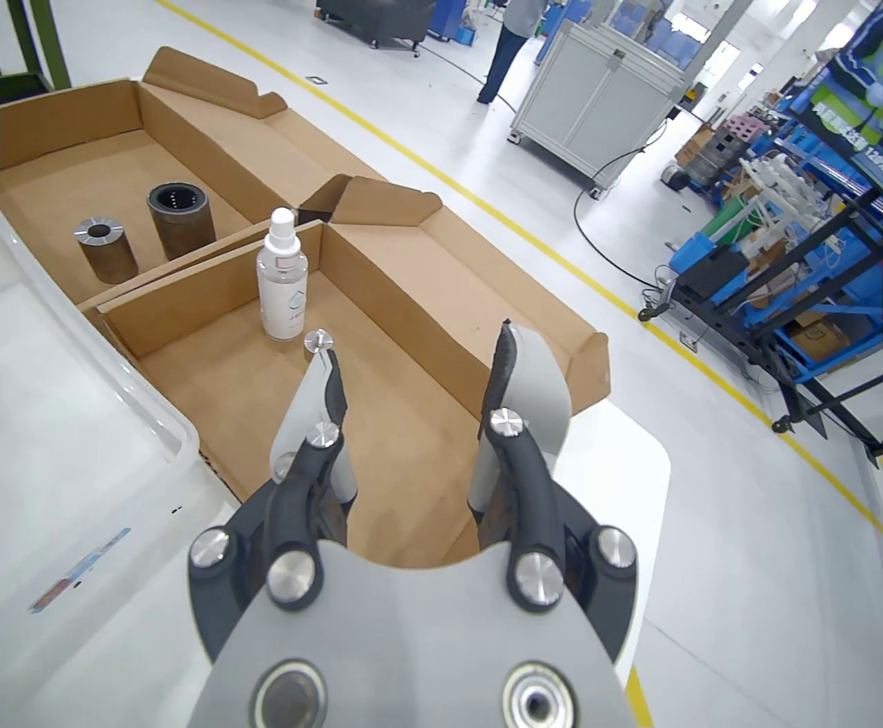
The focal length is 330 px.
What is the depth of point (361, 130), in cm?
193.7
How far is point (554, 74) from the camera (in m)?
2.311
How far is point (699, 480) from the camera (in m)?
1.312
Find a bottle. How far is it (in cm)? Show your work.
Pixel: (282, 285)
Edges: (257, 272), (308, 275)
Span in pixels = sqrt((308 - 257)**2 + (275 - 272)**2) = 51 px
Physical span ~ 4.0 cm
Depth = focal length * physical span / span in pixels = 330 * 4.0 / 51 = 25.9 cm
